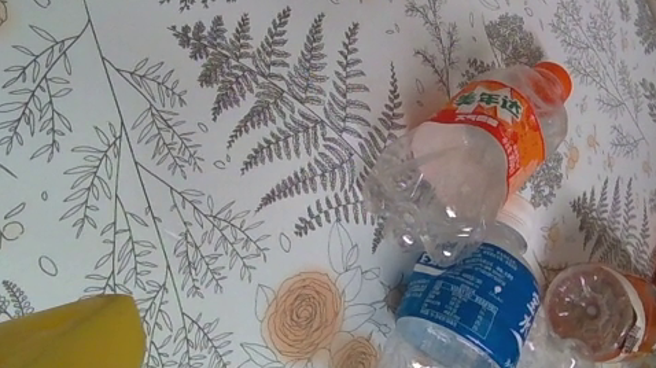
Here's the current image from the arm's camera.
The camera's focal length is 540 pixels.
If the robot turns its camera a little to the right, does the orange-capped bottle at (468, 155) move toward the middle of the view? -> yes
After spinning the image half a turn, is the orange-capped bottle at (468, 155) on the left-hand side? -> yes
Scanning this photo from top to bottom, which do you reach first, the blue-labelled bottle at (460, 320) or the orange-capped bottle at (468, 155)? -> the orange-capped bottle
Should a planner that only sees the left half of the picture be able to grasp the blue-labelled bottle at (460, 320)? -> no
